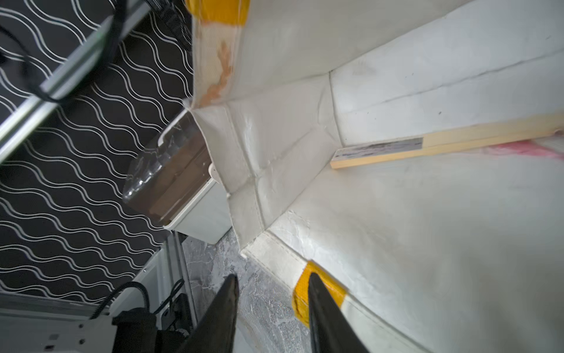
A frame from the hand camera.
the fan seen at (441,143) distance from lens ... 8.2 in
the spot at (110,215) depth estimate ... 19.8 in
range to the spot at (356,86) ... 10.3 in
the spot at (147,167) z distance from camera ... 14.5 in
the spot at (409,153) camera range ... 8.7 in
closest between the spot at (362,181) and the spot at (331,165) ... the spot at (362,181)
